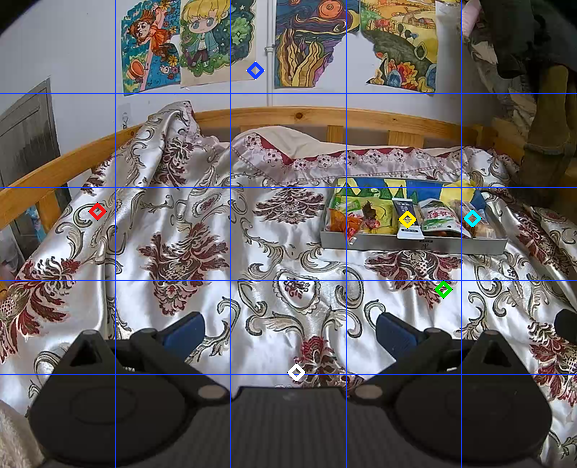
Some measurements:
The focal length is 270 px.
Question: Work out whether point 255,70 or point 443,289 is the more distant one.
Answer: point 255,70

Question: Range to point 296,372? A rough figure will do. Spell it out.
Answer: twenty-five centimetres

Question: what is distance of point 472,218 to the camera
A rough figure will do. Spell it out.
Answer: forty-three centimetres

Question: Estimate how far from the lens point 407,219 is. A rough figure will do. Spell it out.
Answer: forty-four centimetres

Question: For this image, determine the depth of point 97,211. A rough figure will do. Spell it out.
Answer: thirty-seven centimetres

